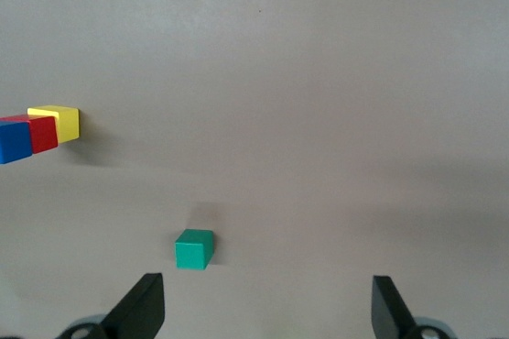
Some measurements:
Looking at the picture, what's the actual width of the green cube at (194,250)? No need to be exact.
about 6 cm

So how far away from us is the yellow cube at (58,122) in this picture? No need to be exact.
about 54 cm

